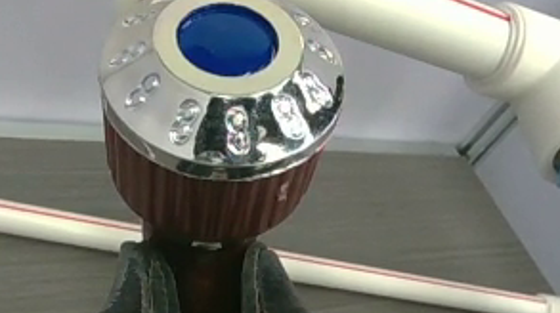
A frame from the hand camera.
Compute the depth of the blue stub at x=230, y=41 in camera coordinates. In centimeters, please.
about 11.2 centimeters
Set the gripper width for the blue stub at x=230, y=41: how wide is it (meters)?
about 0.015 meters
